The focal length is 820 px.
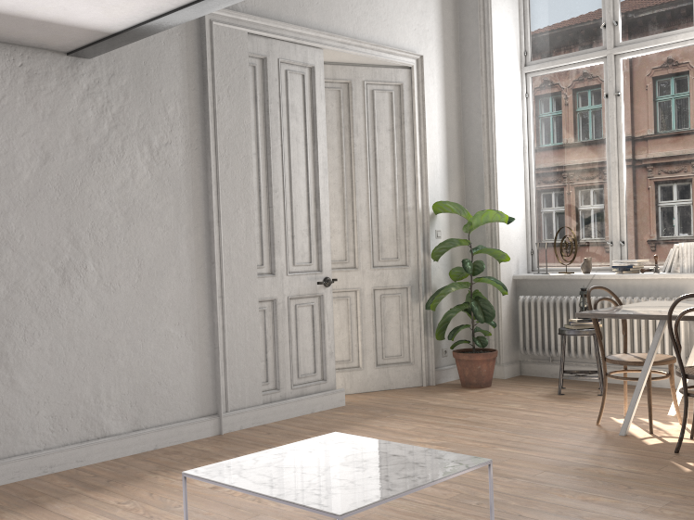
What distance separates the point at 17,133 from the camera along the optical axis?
4647 mm

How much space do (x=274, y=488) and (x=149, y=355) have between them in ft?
8.46

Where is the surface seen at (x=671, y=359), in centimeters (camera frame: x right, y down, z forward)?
(208, 64, 531)

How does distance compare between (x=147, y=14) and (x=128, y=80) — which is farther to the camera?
(x=128, y=80)

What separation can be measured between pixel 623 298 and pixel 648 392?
1.77 metres

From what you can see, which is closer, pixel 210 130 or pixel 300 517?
pixel 300 517

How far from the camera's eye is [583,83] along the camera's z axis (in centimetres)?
747

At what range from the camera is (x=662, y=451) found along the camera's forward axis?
474cm

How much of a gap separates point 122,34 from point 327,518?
276 centimetres

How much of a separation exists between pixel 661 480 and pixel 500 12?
4.84 meters

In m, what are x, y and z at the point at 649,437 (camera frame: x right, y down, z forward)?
(1.86, 1.10, 5.08)

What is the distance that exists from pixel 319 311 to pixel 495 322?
1971 mm

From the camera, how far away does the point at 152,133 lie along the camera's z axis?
5.30 meters

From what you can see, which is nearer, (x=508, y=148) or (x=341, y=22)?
(x=341, y=22)

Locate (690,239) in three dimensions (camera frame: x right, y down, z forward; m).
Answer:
(2.84, -0.17, 6.85)

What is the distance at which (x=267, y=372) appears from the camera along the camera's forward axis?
6.01m

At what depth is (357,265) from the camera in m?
7.04

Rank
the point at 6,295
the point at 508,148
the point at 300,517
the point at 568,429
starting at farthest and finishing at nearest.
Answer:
1. the point at 508,148
2. the point at 568,429
3. the point at 6,295
4. the point at 300,517

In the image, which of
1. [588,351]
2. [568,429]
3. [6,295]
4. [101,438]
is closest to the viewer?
[6,295]

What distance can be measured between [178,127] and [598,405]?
3.65 metres

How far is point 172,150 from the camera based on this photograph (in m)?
5.41

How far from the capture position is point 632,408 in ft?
16.8

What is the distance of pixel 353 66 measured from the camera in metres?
7.04
